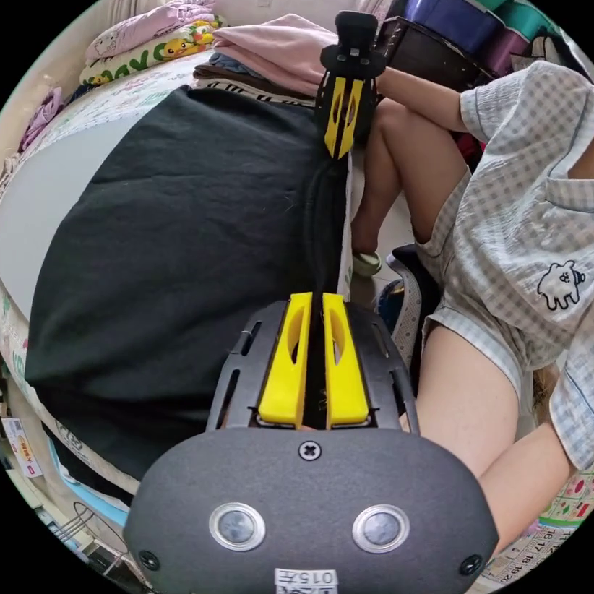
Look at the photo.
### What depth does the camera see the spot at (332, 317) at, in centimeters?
10.5

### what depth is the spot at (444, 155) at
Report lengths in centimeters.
32.3

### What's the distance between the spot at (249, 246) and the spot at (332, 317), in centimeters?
12.3

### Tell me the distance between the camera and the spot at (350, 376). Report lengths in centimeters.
7.2

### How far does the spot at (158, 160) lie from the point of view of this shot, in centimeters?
19.5

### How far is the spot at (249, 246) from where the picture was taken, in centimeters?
19.1

